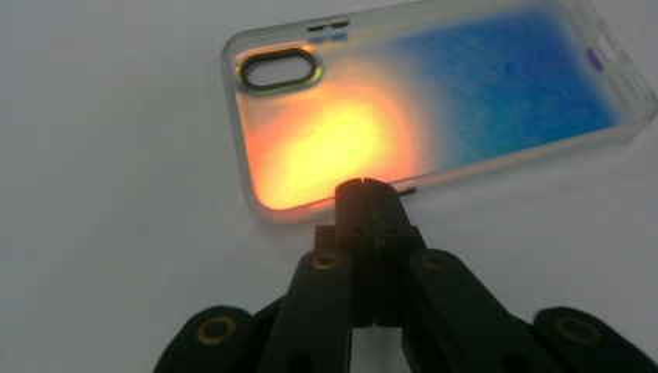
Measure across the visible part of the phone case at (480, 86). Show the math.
Physical span ≈ 16.0 cm
Edges: (233, 134), (629, 58)
Apparent span = √((629 − 233)² + (134 − 58)²) = 403 px
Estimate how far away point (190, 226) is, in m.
0.11
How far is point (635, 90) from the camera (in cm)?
13.0
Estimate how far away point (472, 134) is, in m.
0.11
